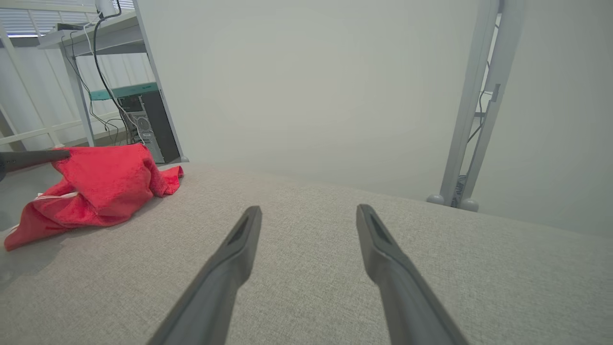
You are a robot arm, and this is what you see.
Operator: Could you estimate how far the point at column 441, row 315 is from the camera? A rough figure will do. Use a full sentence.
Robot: The depth of the point at column 441, row 315 is 6 centimeters.
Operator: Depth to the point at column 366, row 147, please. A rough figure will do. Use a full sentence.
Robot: The picture puts the point at column 366, row 147 at a depth of 62 centimeters.
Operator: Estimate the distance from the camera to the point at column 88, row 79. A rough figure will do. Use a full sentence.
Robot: From the lens, the point at column 88, row 79 is about 202 centimeters away.
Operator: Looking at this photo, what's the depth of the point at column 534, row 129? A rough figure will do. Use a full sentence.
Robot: The distance from the camera to the point at column 534, row 129 is 45 centimeters.
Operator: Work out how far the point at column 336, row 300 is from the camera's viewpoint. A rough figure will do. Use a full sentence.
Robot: In this image, the depth of the point at column 336, row 300 is roughly 19 centimeters.
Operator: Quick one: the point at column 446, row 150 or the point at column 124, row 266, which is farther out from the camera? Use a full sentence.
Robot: Comparing the point at column 446, row 150 and the point at column 124, row 266, the more distant object is the point at column 446, row 150.
